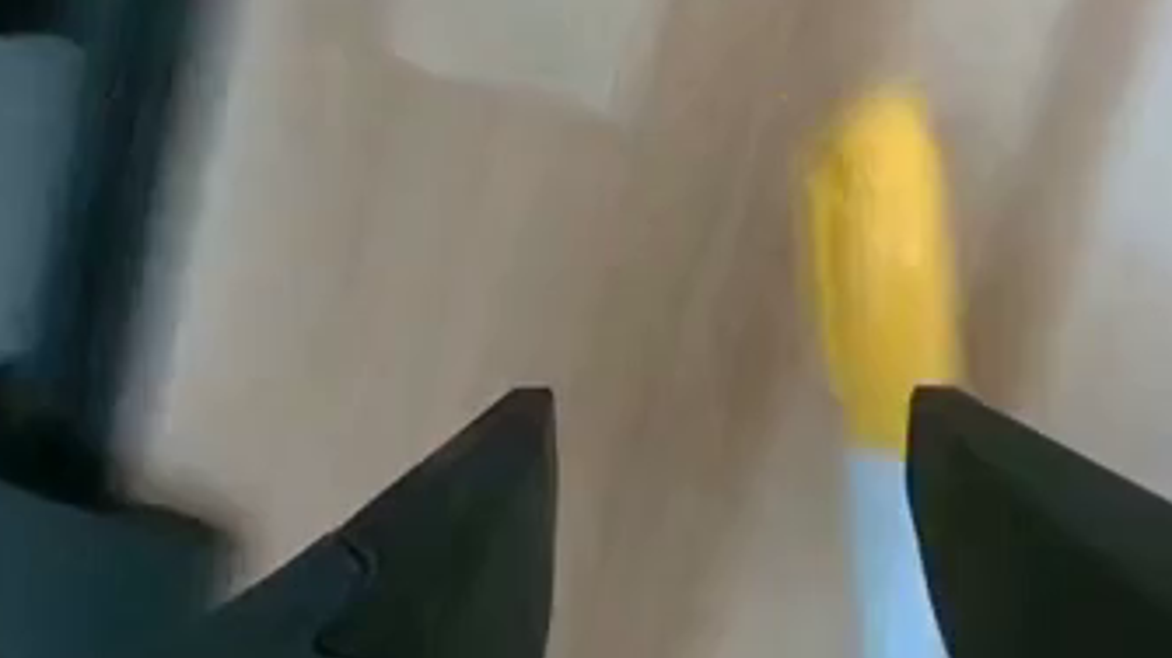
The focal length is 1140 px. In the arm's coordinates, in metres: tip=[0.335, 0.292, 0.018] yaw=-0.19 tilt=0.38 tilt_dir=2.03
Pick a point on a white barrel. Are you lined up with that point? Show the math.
White barrel: at (907, 642)
Spot straight below the gripper: (761, 376)
Gap right in the image ≈ 0.017 m
Gap up in the image ≈ -0.029 m
Image right, in the arm's axes = (cos(yaw), sin(yaw)) = (cos(-0.19), sin(-0.19)) = (0.982, -0.189)
Image up, in the arm's axes = (-sin(yaw), cos(yaw)) = (0.189, 0.982)
Move = gap right × image right + gap up × image up = 0.017 × (0.982, -0.189) + (-0.029) × (0.189, 0.982) = (0.011, -0.032) m
Goal = tip + move = (0.335, 0.292) + (0.011, -0.032) = (0.346, 0.260) m
Distance to move = √(0.011² + (-0.032)²) = 0.034 m
Lined up (within 0.02 m)? 0.034 ≥ 0.02, so no
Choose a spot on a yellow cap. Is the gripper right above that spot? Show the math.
Yellow cap: at (876, 260)
Spot straight below the gripper: (761, 376)
Gap right in the image ≈ 0.013 m
Gap up in the image ≈ 0.015 m
Image right, in the arm's axes = (cos(yaw), sin(yaw)) = (cos(-0.19), sin(-0.19)) = (0.982, -0.189)
Image up, in the arm's axes = (-sin(yaw), cos(yaw)) = (0.189, 0.982)
Move = gap right × image right + gap up × image up = 0.013 × (0.982, -0.189) + 0.015 × (0.189, 0.982) = (0.016, 0.012) m
Goal = tip + move = (0.335, 0.292) + (0.016, 0.012) = (0.351, 0.304) m
Distance to move = √(0.016² + 0.012²) = 0.02000 m
Lined up (within 0.02 m)? 0.02000 ≥ 0.02, so no
